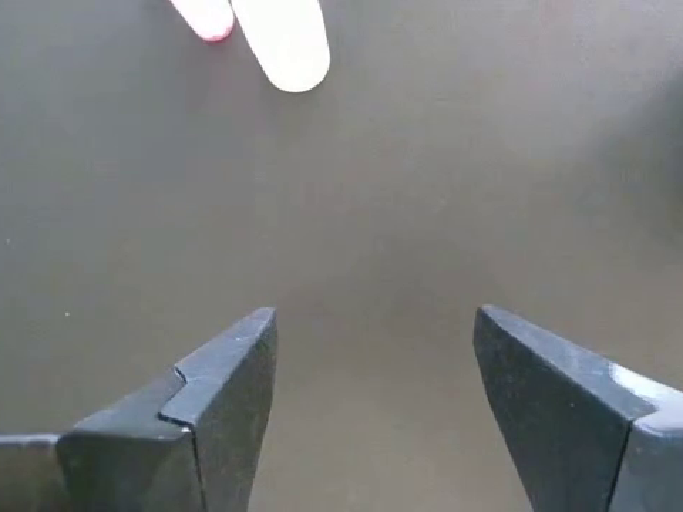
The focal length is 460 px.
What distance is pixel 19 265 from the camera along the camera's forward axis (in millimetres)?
238

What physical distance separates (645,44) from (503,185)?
3.83 inches

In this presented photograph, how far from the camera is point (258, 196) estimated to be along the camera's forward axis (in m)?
0.231

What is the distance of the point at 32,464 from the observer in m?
0.035

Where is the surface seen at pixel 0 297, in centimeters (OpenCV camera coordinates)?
(-17.6, 2.2, 23.8)

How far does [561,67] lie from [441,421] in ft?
0.591

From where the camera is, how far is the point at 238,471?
7.6 centimetres

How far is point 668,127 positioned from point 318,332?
194mm

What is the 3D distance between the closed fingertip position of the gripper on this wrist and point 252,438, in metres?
0.040

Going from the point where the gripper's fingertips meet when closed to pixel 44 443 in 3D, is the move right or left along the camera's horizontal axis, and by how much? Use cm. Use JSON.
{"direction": "left", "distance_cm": 3.3}

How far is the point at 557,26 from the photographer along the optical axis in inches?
8.83

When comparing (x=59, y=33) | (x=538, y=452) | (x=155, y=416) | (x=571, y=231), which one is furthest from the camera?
(x=59, y=33)

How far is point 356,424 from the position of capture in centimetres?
22.1

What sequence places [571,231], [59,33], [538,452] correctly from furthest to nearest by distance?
1. [59,33]
2. [571,231]
3. [538,452]

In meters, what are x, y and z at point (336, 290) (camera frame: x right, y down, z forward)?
(-0.002, 0.017, 0.225)

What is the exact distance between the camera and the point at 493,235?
0.726 feet

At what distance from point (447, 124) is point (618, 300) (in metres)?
0.116

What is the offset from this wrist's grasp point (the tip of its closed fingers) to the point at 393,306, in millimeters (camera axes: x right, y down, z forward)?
(14, 5, 114)

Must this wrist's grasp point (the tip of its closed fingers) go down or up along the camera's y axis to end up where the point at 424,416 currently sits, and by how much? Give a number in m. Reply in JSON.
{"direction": "down", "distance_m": 0.057}

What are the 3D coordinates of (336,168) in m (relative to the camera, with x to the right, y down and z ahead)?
(-0.002, -0.043, 0.229)

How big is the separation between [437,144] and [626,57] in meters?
0.100

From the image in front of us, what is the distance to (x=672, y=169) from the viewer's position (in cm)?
21.7

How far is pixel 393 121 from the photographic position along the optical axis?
228mm

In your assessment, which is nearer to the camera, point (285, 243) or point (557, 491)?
point (557, 491)

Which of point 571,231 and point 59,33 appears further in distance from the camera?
point 59,33

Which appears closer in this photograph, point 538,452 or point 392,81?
point 538,452

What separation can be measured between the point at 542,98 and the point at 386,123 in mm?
77
